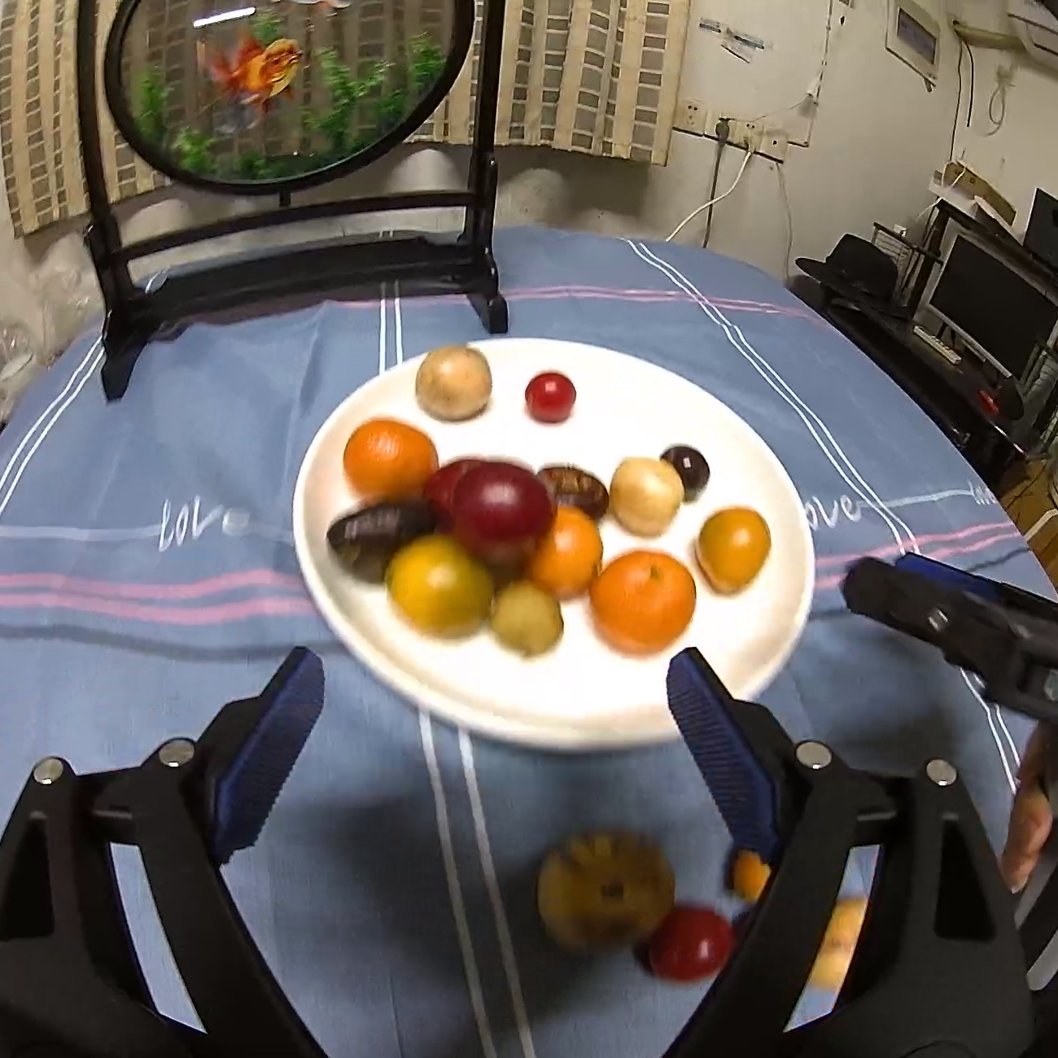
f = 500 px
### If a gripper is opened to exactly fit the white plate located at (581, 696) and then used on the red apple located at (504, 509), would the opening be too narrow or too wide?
too wide

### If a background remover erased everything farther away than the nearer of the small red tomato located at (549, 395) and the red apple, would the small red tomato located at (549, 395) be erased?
yes

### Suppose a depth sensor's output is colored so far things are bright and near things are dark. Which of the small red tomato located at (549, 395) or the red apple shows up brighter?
the small red tomato

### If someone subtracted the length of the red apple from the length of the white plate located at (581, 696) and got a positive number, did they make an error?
no

